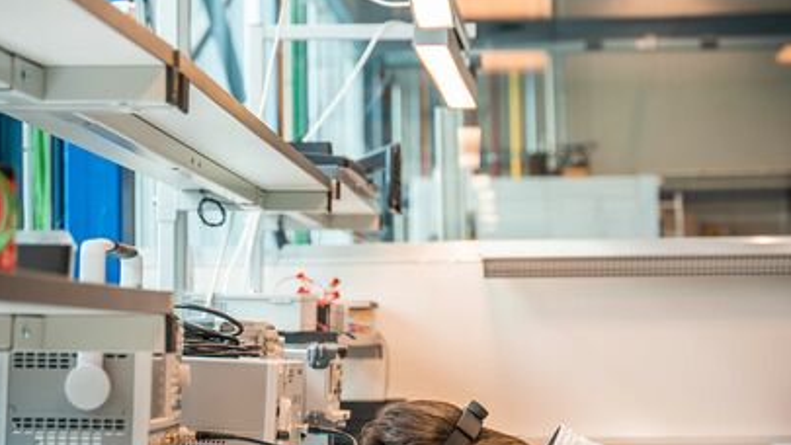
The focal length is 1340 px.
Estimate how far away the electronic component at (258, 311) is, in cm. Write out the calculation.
Edge pixels: (212, 305), (317, 308)
Real size: about 24.1 cm
Size in pixels = sqrt((317 - 212)^2 + (308 - 305)^2) = 105 px
Depth = focal length * real size / size in pixels = 1340 * 24.1 / 105 = 307.6 cm
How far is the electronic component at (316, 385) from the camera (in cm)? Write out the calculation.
Edge pixels: (314, 342), (321, 426)
Real size: about 17.9 cm
Size in pixels = sqrt((321 - 314)^2 + (426 - 342)^2) = 84 px
Depth = focal length * real size / size in pixels = 1340 * 17.9 / 84 = 285.5 cm
